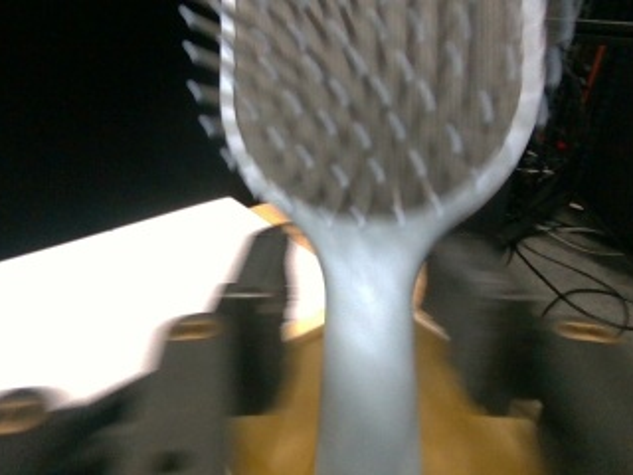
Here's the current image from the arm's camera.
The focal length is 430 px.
> Find the depth of the handle at [366, 337].
~8 centimeters
> Which is farther from the spot the photo was taken from, the surface at [505, 400] or the surface at [503, 200]?
the surface at [503, 200]
> Which is nearer to the camera, would you say: the surface at [210, 274] or the surface at [264, 258]?
the surface at [264, 258]
> Depth estimate for the surface at [165, 216], please.
~43 centimeters
> Now determine: the surface at [608, 202] or the surface at [515, 377], which is farther from the camera?
the surface at [608, 202]
> how far between the handle at [366, 337] and the surface at [165, 216]
~38 centimeters
